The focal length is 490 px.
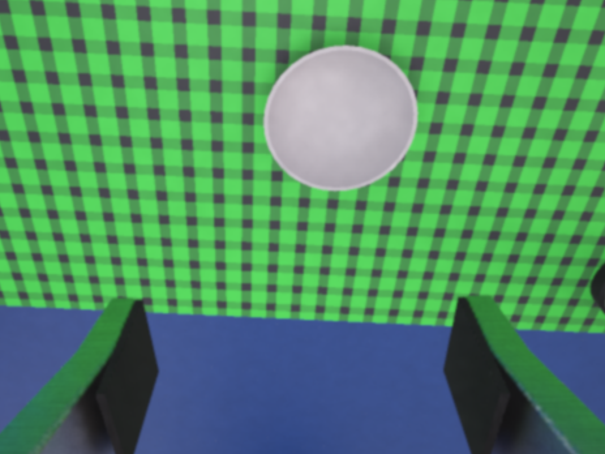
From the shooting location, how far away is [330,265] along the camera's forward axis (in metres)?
0.509

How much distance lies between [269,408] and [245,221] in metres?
1.830

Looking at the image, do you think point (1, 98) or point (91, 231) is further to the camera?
point (91, 231)

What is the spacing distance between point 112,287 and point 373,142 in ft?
1.038

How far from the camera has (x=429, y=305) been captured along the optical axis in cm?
54.2

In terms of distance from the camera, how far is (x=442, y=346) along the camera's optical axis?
1.921 metres

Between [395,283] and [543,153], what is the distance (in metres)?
0.190

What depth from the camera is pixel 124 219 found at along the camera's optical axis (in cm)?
47.3

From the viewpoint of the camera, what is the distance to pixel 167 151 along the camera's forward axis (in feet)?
1.422

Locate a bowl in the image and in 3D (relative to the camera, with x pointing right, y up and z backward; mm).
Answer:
(340, 118), at (33, 93, -415)

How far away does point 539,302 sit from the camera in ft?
1.776

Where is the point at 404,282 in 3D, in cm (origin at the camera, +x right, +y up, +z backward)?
(10.8, -5.9, -52.3)

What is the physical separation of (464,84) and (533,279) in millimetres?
237

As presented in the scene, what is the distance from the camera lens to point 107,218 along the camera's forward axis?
0.472 meters

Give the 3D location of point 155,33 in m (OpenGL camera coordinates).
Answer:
(-0.116, 0.153, -0.376)

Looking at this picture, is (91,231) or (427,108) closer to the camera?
(427,108)

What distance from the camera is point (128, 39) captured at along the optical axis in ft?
1.241
